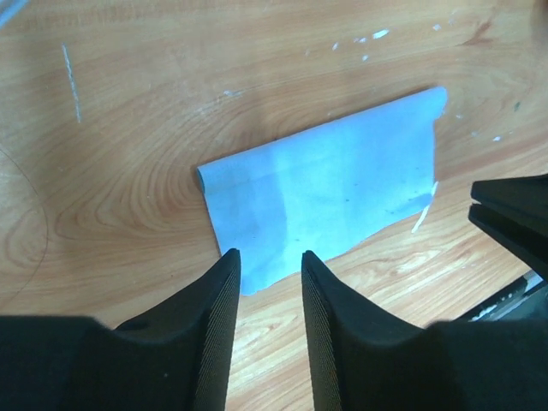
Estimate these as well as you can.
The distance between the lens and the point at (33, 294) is 12.9 centimetres.
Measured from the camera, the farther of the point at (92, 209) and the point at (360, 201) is the point at (360, 201).
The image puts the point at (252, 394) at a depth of 19.9 centimetres.
